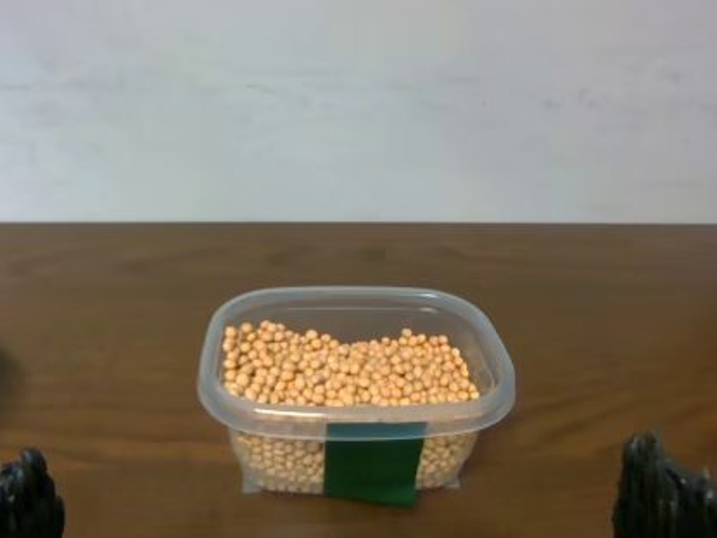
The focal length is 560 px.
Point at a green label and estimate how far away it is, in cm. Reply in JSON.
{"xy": [370, 466], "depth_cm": 27.2}
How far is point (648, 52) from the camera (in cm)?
56.3
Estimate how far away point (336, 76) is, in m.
0.550
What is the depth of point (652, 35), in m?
0.555
